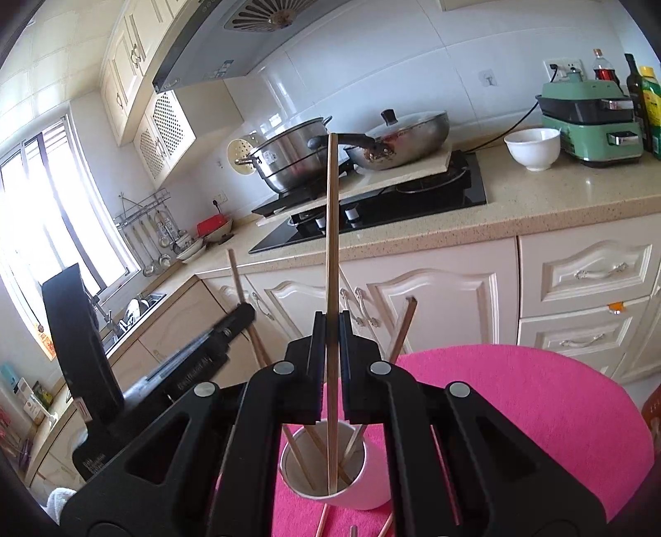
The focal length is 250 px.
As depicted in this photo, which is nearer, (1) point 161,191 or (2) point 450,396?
(2) point 450,396

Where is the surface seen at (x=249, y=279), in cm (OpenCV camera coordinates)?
(-28.4, 8.5, 83.6)

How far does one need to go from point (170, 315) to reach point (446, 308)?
3.454 feet

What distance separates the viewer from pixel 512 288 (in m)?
0.41

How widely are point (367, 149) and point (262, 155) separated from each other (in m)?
0.35

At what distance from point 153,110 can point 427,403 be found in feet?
5.15

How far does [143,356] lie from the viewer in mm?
788

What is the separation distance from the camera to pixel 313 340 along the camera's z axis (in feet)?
0.32

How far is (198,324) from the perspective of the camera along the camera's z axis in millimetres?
1030

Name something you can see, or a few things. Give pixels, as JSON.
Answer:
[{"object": "white cup", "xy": [360, 488]}]

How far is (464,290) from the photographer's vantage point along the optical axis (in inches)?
18.59

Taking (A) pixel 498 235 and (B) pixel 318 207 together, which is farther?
(B) pixel 318 207

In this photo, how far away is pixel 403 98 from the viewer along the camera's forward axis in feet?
2.54

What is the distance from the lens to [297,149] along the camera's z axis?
72.0 cm

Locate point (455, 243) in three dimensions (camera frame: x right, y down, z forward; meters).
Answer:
(0.218, -0.019, 0.415)

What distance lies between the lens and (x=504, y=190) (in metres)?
0.42

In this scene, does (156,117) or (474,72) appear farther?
(156,117)

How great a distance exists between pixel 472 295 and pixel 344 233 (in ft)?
1.08
